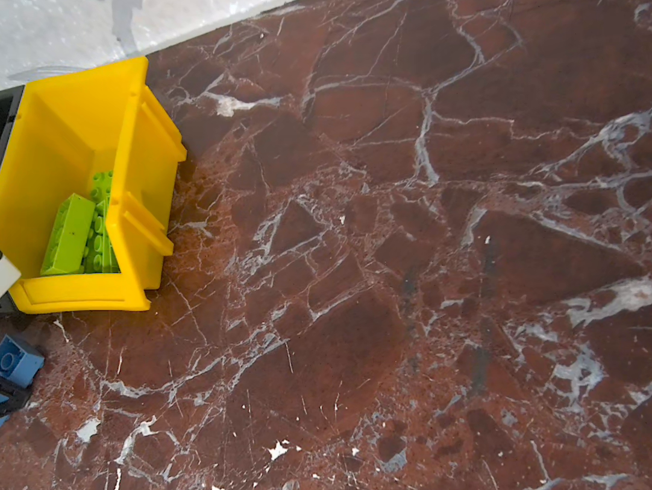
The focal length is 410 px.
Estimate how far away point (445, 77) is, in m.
0.33
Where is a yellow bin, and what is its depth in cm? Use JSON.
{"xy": [93, 123], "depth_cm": 36.4}
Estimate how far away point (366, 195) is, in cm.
31.7
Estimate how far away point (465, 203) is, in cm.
29.2
